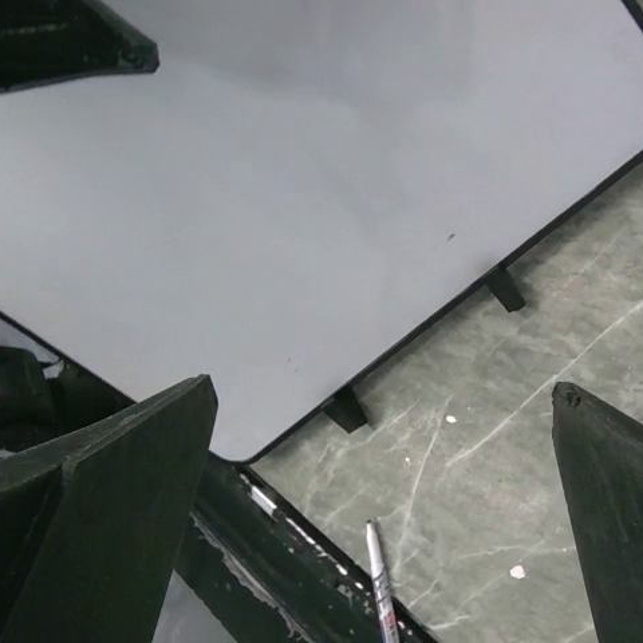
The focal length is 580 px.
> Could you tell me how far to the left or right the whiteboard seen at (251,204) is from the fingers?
9.3 centimeters left.
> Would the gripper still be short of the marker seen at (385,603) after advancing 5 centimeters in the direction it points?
No.
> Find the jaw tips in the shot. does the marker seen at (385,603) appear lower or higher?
Lower.
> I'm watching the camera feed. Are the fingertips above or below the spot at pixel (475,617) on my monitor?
Above.
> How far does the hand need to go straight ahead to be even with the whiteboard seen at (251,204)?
About 21.7 centimeters.
